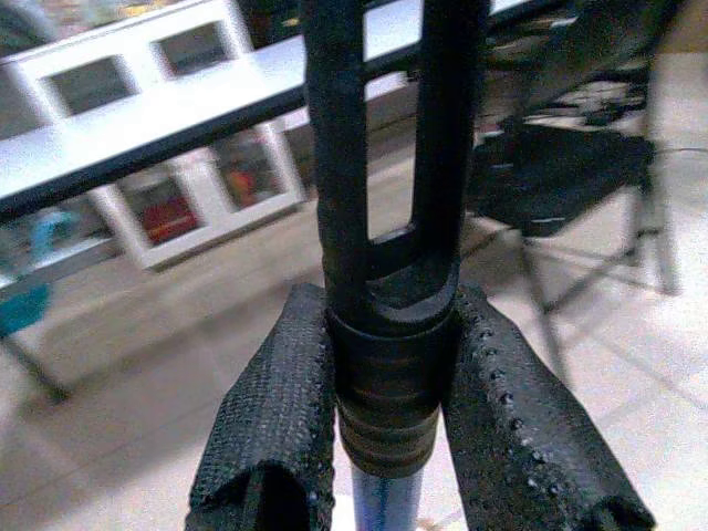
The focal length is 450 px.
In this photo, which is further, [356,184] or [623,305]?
[623,305]

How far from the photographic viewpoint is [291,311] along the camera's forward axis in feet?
0.260

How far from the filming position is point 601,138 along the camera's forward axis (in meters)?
0.860

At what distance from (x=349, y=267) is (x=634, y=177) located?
93.9 cm

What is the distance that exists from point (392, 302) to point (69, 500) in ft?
3.903

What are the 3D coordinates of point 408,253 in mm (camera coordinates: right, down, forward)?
(9, -1, 74)

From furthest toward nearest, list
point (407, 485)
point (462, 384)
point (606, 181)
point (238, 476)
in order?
point (606, 181) → point (407, 485) → point (462, 384) → point (238, 476)

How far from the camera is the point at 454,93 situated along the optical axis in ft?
0.209

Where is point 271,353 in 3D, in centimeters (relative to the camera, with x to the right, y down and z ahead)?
(-1.3, 1.5, 6.9)

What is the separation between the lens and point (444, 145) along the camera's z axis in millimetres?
66

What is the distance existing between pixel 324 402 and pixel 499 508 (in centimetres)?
2.9

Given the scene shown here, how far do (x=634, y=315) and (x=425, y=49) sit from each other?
104.3cm

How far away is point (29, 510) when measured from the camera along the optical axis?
96.5cm

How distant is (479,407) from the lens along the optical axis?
69mm

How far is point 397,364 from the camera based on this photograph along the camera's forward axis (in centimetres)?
7.7

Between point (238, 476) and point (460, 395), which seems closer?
point (238, 476)

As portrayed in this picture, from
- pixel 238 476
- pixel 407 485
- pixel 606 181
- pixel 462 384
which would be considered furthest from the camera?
pixel 606 181

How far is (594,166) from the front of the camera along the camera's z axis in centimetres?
81.9

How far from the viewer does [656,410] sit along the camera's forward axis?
2.530ft

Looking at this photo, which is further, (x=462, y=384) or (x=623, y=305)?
(x=623, y=305)

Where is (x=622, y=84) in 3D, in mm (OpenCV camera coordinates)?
(515, -337, 851)

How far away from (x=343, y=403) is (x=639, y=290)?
1.080 m
